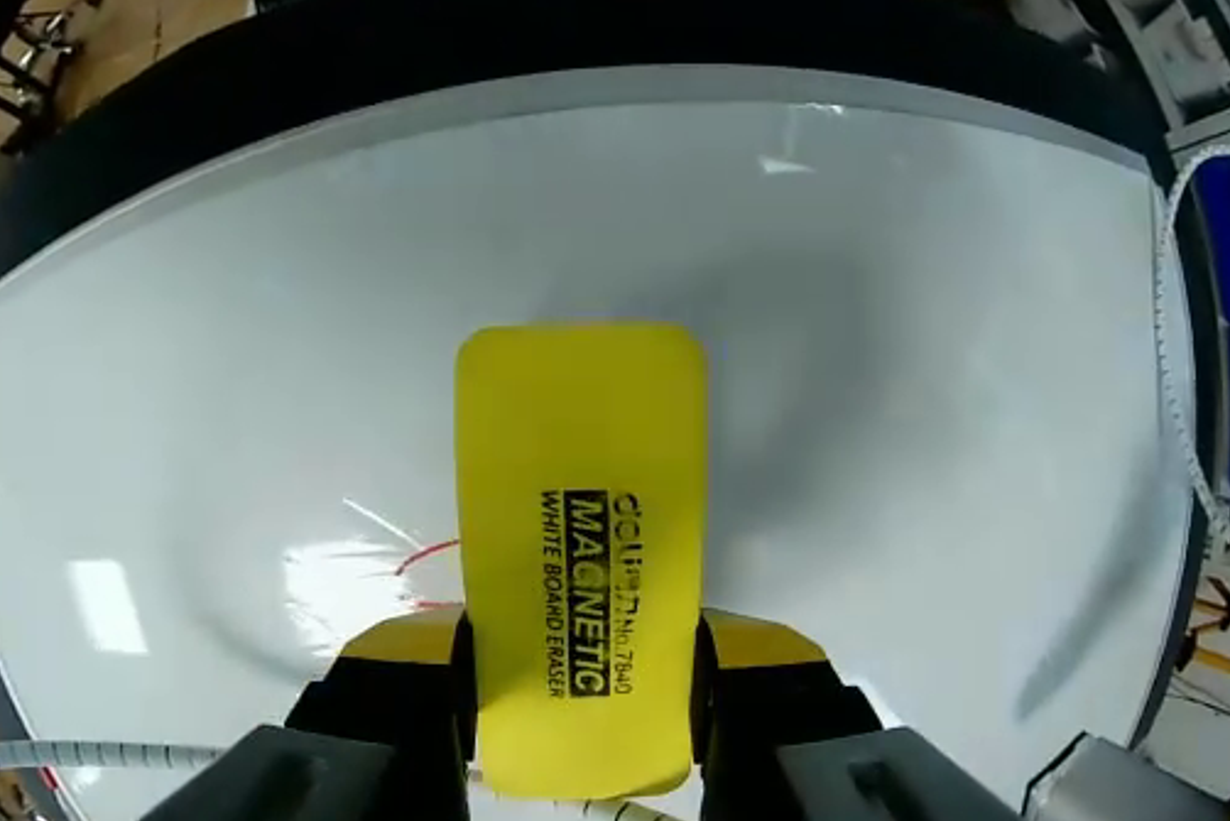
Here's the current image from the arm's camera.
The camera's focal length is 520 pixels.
Could you tell me the width of the yellow eraser?
A) 64 mm
B) 44 mm
-> B
Compute the depth of the yellow eraser in camera coordinates.
A) 90 mm
B) 14 mm
C) 26 mm
D) 49 mm
-> A
